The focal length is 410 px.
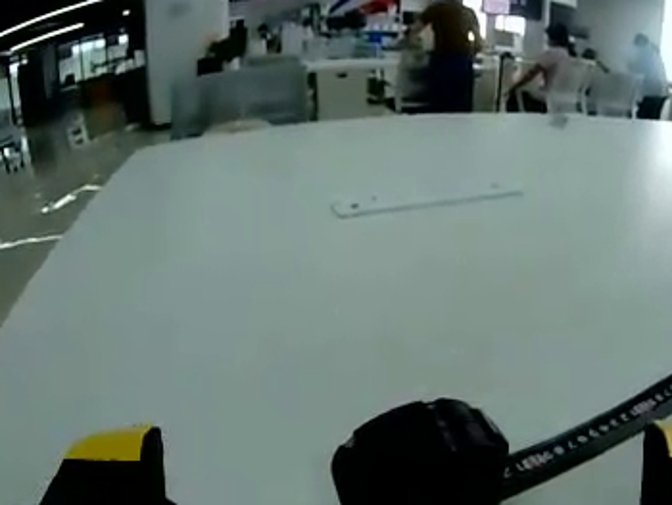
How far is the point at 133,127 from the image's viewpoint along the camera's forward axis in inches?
204.41

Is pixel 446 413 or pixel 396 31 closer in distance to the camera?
pixel 446 413

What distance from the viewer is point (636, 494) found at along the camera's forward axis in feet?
0.56

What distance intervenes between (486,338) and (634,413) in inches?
5.46

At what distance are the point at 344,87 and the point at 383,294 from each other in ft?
9.62

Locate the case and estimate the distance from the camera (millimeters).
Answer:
(419, 475), 150 millimeters

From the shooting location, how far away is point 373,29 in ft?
17.54

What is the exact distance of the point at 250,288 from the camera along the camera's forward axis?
412mm

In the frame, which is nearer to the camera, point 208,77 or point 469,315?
point 469,315

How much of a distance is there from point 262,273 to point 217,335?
0.335 ft

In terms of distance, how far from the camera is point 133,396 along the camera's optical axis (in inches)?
11.41

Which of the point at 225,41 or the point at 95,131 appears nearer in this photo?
the point at 225,41

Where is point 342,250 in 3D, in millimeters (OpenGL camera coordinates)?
(7, 2, -466)

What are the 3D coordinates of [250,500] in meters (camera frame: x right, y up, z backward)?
(-0.060, -0.150, -0.214)

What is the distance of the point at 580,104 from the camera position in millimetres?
2768

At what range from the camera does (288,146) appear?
34.36 inches

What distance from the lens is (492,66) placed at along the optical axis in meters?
3.27

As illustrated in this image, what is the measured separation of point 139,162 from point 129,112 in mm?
5259
